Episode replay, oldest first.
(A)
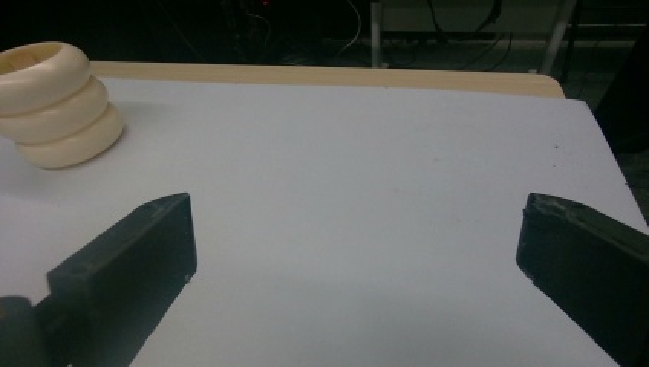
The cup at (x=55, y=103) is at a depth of 30.2cm.
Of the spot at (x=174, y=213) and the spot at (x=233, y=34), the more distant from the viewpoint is the spot at (x=233, y=34).
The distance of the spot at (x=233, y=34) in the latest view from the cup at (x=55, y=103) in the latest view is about 151.8cm.
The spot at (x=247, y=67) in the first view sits 52.0cm from the camera.
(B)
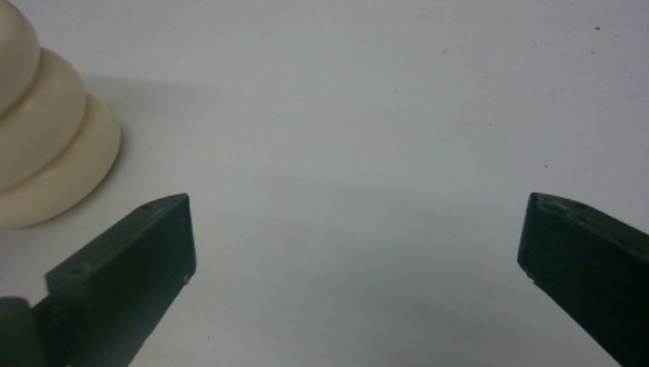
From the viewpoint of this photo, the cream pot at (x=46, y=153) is 17.4cm away.
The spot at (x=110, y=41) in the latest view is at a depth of 30.1cm.
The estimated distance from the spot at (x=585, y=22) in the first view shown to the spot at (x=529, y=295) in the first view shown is 200.6cm.
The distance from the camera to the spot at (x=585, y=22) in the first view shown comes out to 160.2cm.
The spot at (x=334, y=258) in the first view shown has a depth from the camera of 22.6cm.
